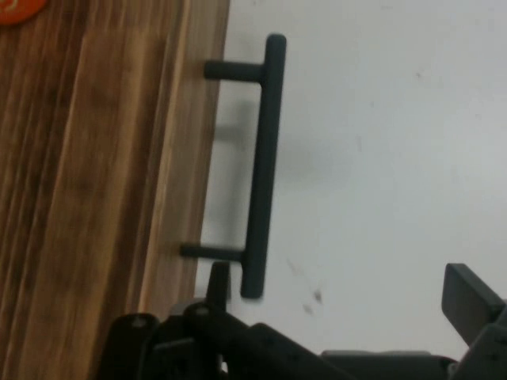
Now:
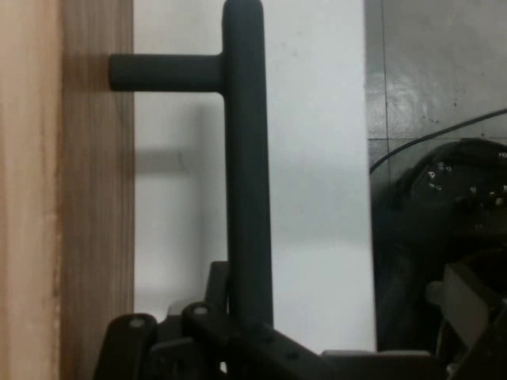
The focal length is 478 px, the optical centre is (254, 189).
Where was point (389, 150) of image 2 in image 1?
out of view
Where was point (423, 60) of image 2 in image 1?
out of view
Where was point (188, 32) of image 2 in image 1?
out of view
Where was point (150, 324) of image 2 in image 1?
on the gripper
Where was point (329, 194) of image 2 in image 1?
out of view
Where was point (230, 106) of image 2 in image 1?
moved
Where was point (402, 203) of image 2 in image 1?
out of view
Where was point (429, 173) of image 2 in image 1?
out of view
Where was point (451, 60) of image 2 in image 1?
out of view
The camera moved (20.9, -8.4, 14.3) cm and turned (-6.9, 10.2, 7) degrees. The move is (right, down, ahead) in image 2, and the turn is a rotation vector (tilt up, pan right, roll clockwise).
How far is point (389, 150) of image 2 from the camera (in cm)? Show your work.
Same point in image 1: out of view, so can't triangulate
Estimated depth ≈ 86.5 cm
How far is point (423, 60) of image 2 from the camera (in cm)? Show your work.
Same point in image 1: out of view, so can't triangulate
Estimated depth ≈ 88.4 cm
